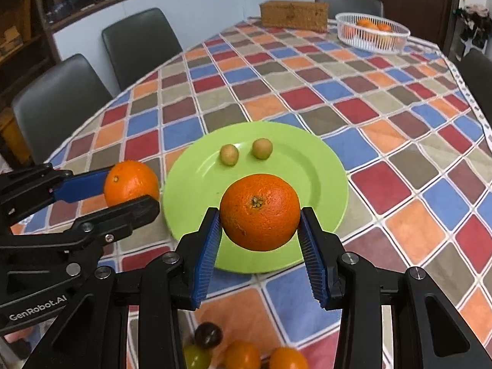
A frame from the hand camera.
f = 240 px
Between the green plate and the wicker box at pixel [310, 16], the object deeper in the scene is the wicker box.
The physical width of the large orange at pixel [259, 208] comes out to 4.0 centimeters.
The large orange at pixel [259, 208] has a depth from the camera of 10.7 centimeters.
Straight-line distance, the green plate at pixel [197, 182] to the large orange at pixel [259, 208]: 20.5 centimeters.
